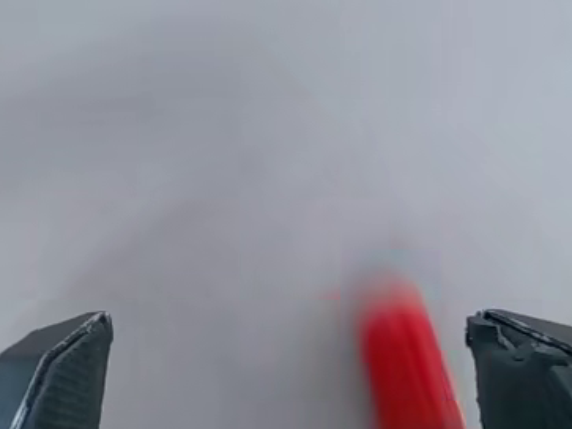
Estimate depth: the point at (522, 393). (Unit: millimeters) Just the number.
79

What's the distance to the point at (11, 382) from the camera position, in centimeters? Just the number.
6.7

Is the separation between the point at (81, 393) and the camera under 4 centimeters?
no

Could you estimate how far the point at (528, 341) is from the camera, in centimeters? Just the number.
8.2

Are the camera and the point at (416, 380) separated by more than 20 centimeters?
no

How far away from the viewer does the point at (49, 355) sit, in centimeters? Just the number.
7.3

